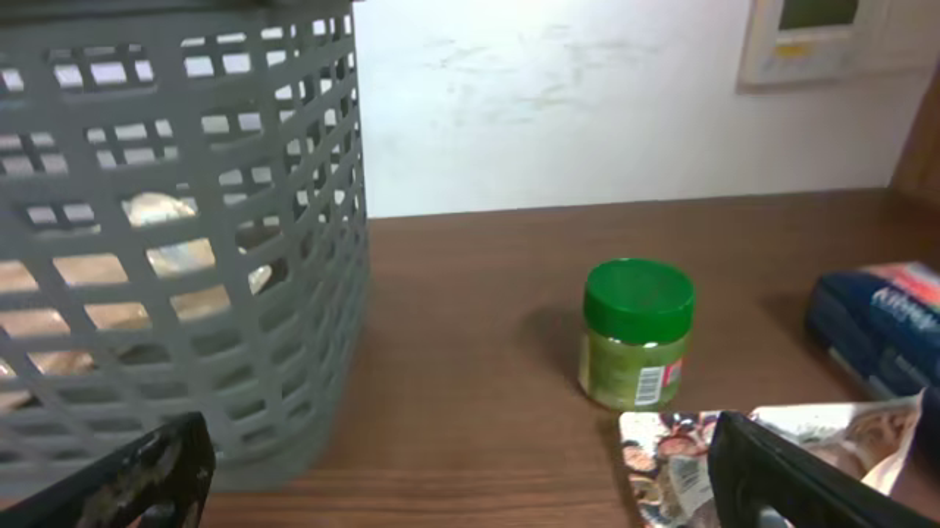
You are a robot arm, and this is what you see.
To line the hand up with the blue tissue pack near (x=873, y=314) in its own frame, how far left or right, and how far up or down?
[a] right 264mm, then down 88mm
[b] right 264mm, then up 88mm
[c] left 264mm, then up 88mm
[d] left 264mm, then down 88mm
[a] right 264mm, then down 88mm
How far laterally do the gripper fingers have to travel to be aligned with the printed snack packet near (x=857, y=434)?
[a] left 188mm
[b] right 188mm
[b] right 188mm
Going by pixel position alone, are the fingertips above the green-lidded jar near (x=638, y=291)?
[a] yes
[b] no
[b] no
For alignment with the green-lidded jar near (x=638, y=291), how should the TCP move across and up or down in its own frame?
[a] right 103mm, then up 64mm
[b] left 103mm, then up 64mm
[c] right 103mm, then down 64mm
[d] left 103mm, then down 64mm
[c] right 103mm, then down 64mm
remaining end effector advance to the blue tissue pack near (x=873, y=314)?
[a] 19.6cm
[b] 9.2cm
[a] 19.6cm
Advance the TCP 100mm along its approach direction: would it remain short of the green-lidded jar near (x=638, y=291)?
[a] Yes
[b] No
[a] Yes
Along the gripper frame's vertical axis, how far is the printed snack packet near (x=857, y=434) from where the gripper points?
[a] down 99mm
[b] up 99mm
[a] down 99mm
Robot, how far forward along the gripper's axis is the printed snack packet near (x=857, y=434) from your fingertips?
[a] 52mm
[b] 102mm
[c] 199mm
[b] 102mm
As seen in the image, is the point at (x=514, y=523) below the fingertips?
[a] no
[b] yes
[b] yes
